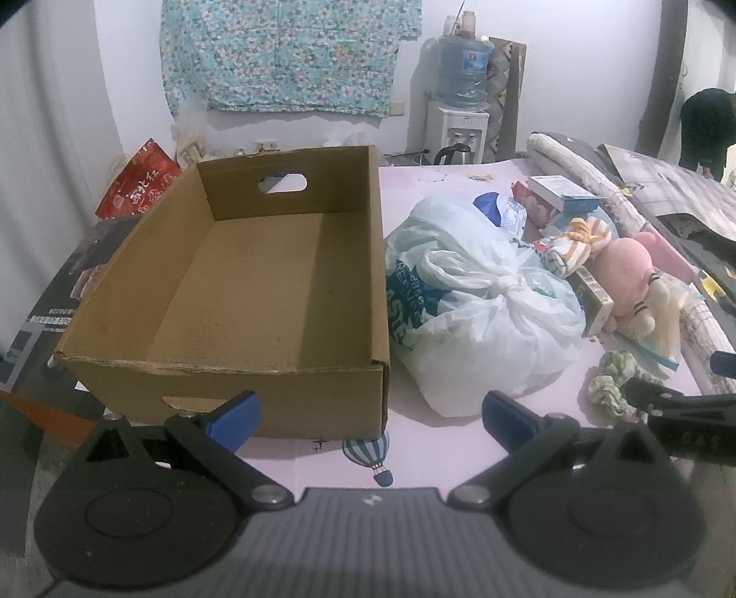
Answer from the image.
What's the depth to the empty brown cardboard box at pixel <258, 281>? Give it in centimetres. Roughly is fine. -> 42 centimetres.
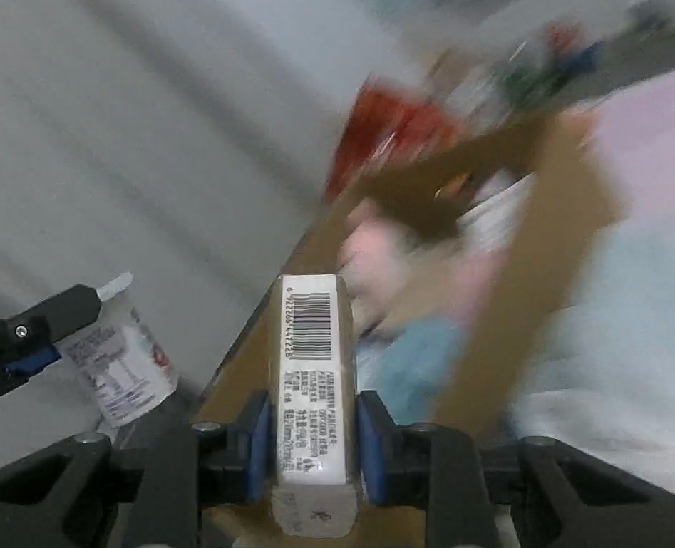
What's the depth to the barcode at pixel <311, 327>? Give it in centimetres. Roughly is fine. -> 14 centimetres.
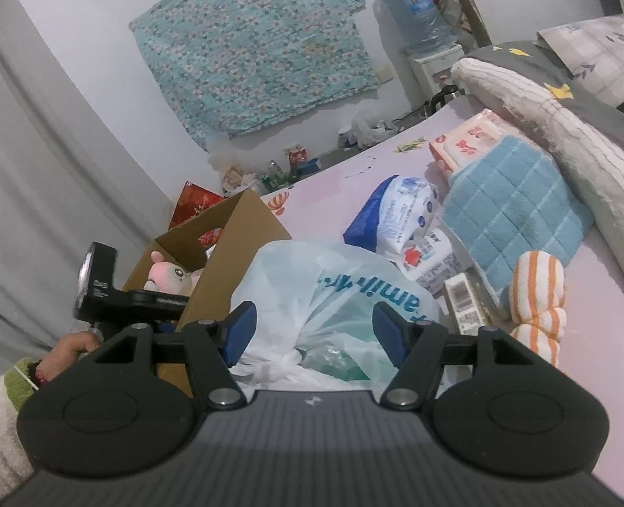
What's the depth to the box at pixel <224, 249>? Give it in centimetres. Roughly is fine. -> 38 centimetres.
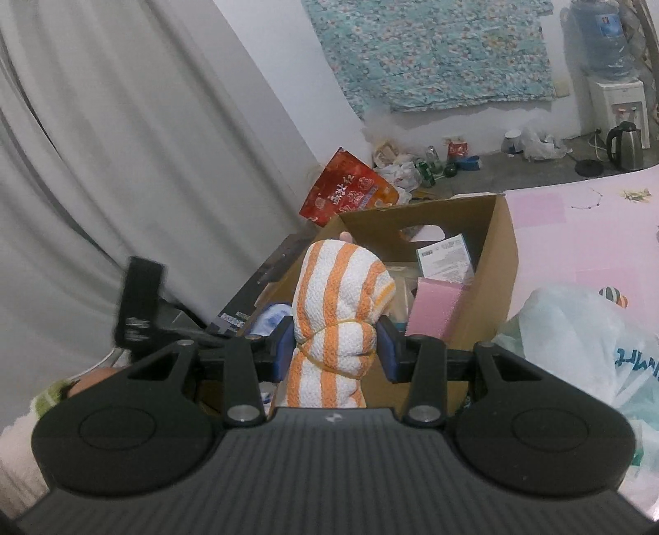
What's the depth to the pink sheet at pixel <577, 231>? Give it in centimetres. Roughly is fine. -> 41 centimetres.
